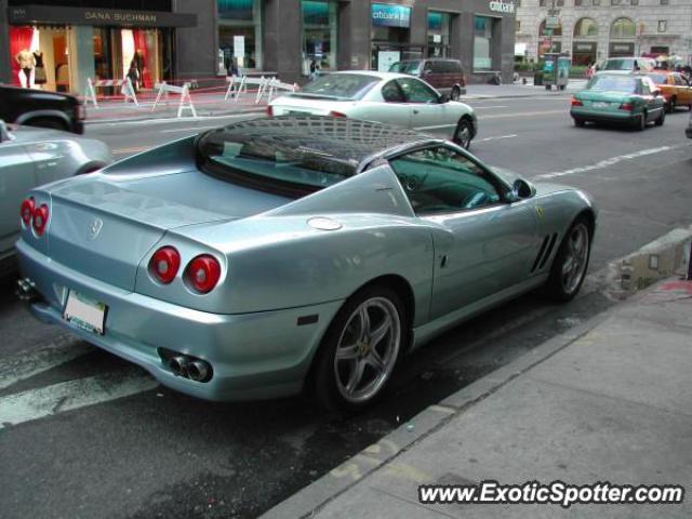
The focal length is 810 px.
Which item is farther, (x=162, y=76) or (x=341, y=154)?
(x=162, y=76)

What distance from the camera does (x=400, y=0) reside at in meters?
44.0

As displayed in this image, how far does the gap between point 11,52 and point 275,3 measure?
42.1 ft

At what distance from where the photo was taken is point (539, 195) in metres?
5.85

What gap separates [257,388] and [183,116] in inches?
816

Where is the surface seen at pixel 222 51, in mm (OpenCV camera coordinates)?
(-5411, -9098, 35469)

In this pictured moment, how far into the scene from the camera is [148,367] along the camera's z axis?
372 cm

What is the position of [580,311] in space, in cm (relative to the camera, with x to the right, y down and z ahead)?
(183, 41, 633)

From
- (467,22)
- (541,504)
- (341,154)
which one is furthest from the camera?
(467,22)

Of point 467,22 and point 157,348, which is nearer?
point 157,348

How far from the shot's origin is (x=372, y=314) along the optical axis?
13.9 feet

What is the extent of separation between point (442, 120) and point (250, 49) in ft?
79.4

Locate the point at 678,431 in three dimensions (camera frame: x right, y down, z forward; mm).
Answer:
(1588, 824, 3875)

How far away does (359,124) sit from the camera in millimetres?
5297

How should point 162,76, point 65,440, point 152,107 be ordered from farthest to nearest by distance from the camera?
point 162,76
point 152,107
point 65,440

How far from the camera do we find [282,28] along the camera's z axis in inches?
1465

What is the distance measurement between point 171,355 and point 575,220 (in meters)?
3.66

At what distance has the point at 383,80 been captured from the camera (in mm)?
13891

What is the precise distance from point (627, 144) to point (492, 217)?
14781 mm

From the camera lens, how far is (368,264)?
4.01 metres

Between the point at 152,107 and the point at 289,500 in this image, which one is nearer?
the point at 289,500

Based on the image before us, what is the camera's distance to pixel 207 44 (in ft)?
111

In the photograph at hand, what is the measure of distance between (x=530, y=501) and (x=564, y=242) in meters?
3.19
